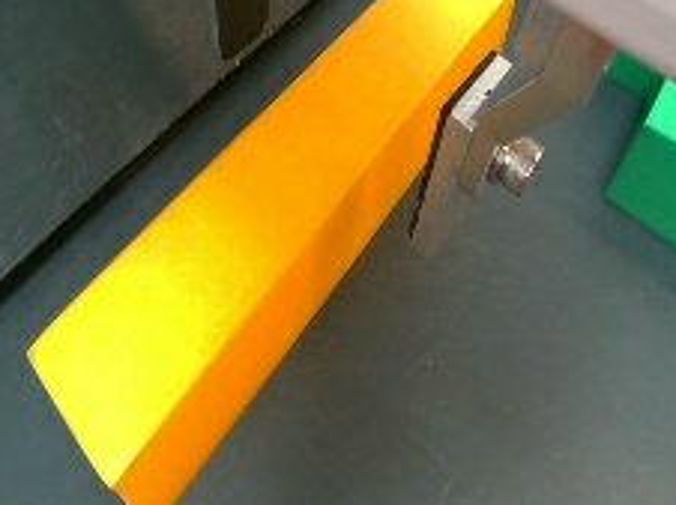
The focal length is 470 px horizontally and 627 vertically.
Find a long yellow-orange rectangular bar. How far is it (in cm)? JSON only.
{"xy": [151, 369], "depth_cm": 11.3}
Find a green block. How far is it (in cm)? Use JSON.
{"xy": [650, 183], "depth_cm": 16.5}
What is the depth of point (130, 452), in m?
0.104
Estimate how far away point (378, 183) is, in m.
0.155
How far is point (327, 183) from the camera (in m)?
0.139
